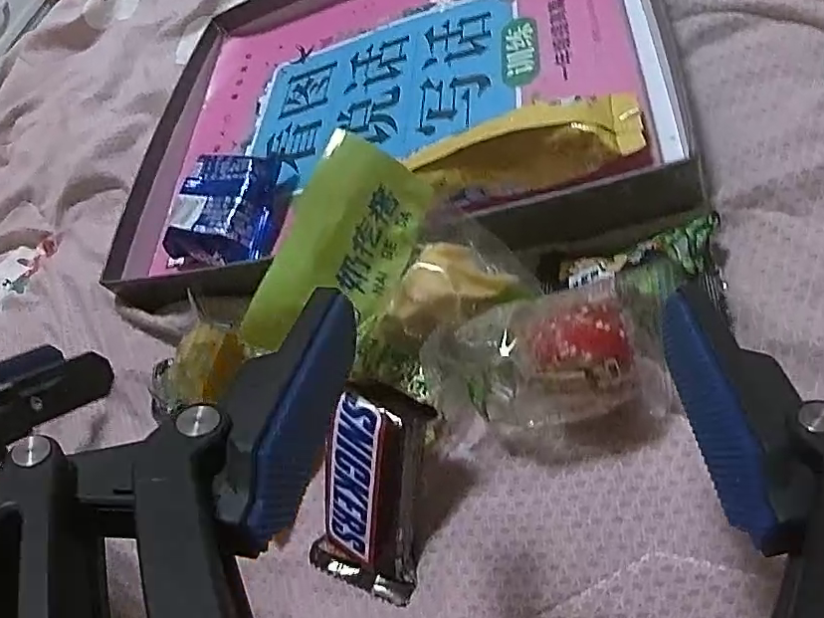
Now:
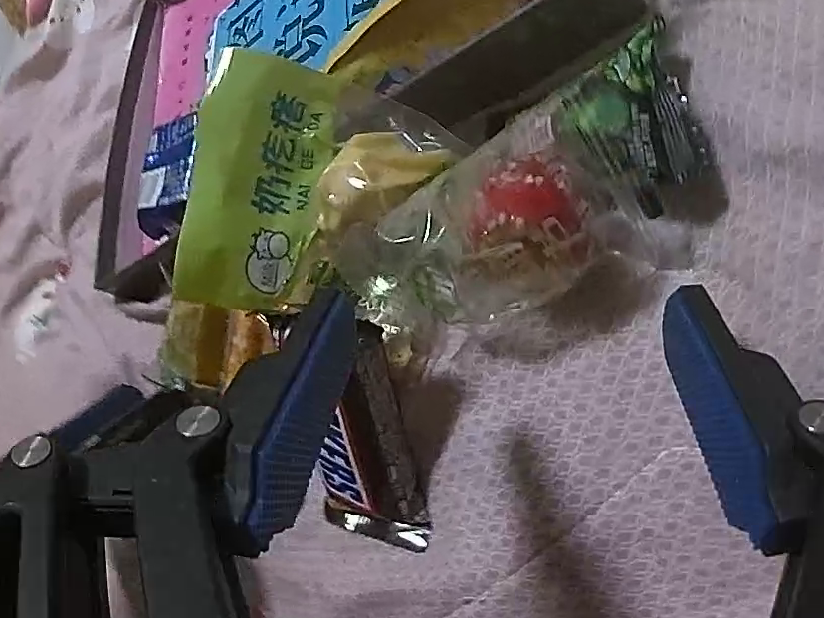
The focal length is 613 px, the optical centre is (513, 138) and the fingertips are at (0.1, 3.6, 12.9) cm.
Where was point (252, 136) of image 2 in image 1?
[350, 217]
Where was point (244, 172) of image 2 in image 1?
[336, 247]
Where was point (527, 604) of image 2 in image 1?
out of view
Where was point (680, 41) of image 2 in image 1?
[723, 234]
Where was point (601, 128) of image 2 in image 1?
[657, 294]
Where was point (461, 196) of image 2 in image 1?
[536, 323]
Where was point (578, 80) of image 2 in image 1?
[640, 247]
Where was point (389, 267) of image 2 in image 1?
[457, 365]
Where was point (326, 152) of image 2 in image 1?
[406, 248]
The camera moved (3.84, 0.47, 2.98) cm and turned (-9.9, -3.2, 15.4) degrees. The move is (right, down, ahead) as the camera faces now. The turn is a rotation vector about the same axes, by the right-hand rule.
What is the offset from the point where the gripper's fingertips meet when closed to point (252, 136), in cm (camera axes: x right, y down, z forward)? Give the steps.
Same point in image 1: (350, 217)
Lens distortion: too large to triangulate
Depth ≈ 16.6 cm
Right of the camera ≈ -7.6 cm
Down from the camera ≈ -0.1 cm
From the fingertips = (right, down, depth) - fingertips = (-7.6, -0.1, 16.6) - (0.1, 3.6, 12.9) = (-7.7, -3.7, 3.7) cm
Would closing now pinch that exact spot? no
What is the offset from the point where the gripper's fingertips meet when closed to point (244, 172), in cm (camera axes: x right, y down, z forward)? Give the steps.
Same point in image 1: (336, 247)
Lens distortion: too large to triangulate
Depth ≈ 16.3 cm
Right of the camera ≈ -7.7 cm
Down from the camera ≈ 1.0 cm
From the fingertips = (right, down, depth) - fingertips = (-7.7, 1.0, 16.3) - (0.1, 3.6, 12.9) = (-7.8, -2.6, 3.4) cm
Would closing now pinch that exact spot? no
